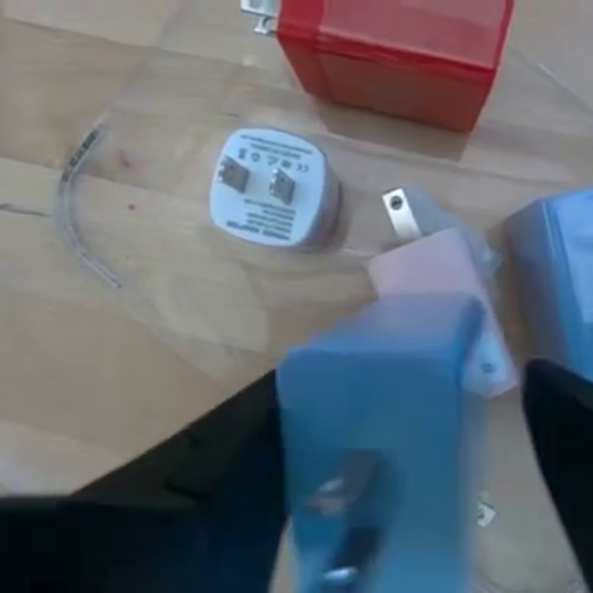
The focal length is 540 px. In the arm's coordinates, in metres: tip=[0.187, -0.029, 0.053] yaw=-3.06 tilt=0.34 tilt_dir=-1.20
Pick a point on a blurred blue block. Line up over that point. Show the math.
Blurred blue block: pixel (381, 419)
Spot straight below the gripper: (422, 384)
Error right in the picture ≈ -0.006 m
Error up in the picture ≈ 0.000 m
Picture right, in the arm's axes = (cos(yaw), sin(yaw)) = (cos(-3.06), sin(-3.06)) = (-0.997, -0.082)
Picture up, in the arm's axes = (-sin(yaw), cos(yaw)) = (0.082, -0.997)
Move = error right × picture right + error up × picture up = -0.006 × (-0.997, -0.082) + 0.000 × (0.082, -0.997) = (0.006, 0.000) m
Target = tip + move = (0.187, -0.029) + (0.006, 0.000) = (0.193, -0.029) m
Distance to move = √(0.006² + 0.000²) = 0.006 m
Lined up already (within 0.02 m)? 0.006 < 0.02, so yes
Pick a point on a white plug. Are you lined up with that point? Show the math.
White plug: pixel (270, 190)
Spot straight below the gripper: (422, 384)
Error right in the picture ≈ -0.040 m
Error up in the picture ≈ 0.043 m
Picture right, in the arm's axes = (cos(yaw), sin(yaw)) = (cos(-3.06), sin(-3.06)) = (-0.997, -0.082)
Picture up, in the arm's axes = (-sin(yaw), cos(yaw)) = (0.082, -0.997)
Move = error right × picture right + error up × picture up = -0.040 × (-0.997, -0.082) + 0.043 × (0.082, -0.997) = (0.043, -0.040) m
Target = tip + move = (0.187, -0.029) + (0.043, -0.040) = (0.230, -0.069) m
Distance to move = √(0.043² + (-0.040)²) = 0.059 m
Lined up (within 0.02 m)? 0.059 ≥ 0.02, so no
